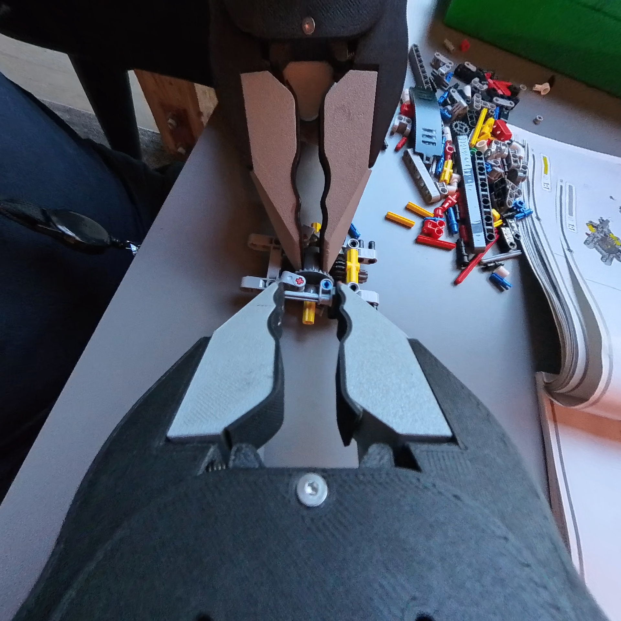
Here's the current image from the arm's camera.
Is the open instruction booklet @ (588,268) more distant from the camera than 300 millimetres?
No.
how far apart the surface at (554,55) and the thin grey axle @ (302,296)
Give it in millimetres. No need to be exact. Leave out the unit.
430
distance camera the thin grey axle @ (302,296)
Give it in millimetres. No need to be exact. Leave out the unit.
152
How far would I have to move to get from the open instruction booklet @ (588,268) to the green box @ (537,33) in a straight line in millimetres? No need to be exact. Leave out the unit.
293
Could you estimate how far the model @ (258,280) is from the camera in millimetres? No need to be exact. Leave out the unit.
159
